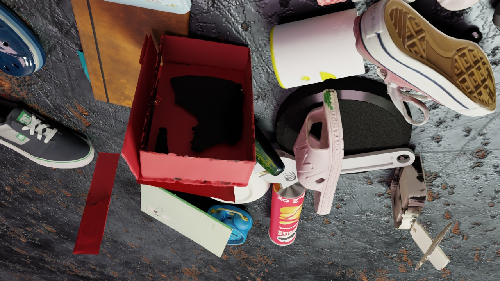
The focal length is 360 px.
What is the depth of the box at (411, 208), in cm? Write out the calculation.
Edge pixels: (396, 167), (442, 268)
True size across the view ≈ 19.2 cm
Apparent size = √((442 − 396)² + (268 − 167)²) = 111 px
Depth = focal length × true size / apparent size = 360 × 19.2 / 111 = 62.3 cm
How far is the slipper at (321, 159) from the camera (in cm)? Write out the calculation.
Edge pixels: (325, 89), (324, 215)
True size across the view ≈ 19.5 cm
Apparent size = √((325 − 324)² + (215 − 89)²) = 126 px
Depth = focal length × true size / apparent size = 360 × 19.5 / 126 = 55.7 cm
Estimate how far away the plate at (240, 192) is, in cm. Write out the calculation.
Edge pixels: (216, 200), (260, 171)
True size across the view ≈ 11.5 cm
Apparent size = √((260 − 216)² + (200 − 171)²) = 53 px
Depth = focal length × true size / apparent size = 360 × 11.5 / 53 = 78.1 cm
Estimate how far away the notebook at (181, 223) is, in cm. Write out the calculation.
Edge pixels: (140, 191), (226, 243)
True size across the view ≈ 25.1 cm
Apparent size = √((226 − 140)² + (243 − 191)²) = 100 px
Depth = focal length × true size / apparent size = 360 × 25.1 / 100 = 90.4 cm
